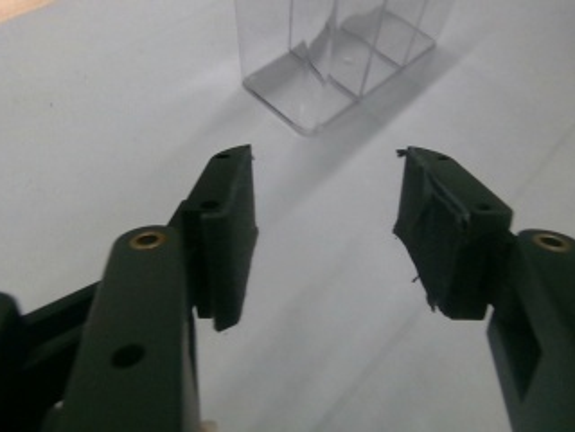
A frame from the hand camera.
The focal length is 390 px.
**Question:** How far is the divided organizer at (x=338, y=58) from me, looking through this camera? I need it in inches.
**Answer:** Approximately 7.3 inches.

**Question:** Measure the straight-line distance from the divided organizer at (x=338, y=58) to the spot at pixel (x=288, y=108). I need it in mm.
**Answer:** Approximately 41 millimetres.

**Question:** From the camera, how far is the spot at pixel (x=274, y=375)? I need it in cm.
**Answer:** Approximately 15.2 centimetres.

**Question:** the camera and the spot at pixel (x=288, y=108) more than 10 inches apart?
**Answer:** No.

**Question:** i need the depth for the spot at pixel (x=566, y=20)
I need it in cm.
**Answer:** Approximately 27.8 centimetres.

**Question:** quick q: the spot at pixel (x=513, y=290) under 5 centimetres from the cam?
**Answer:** No.

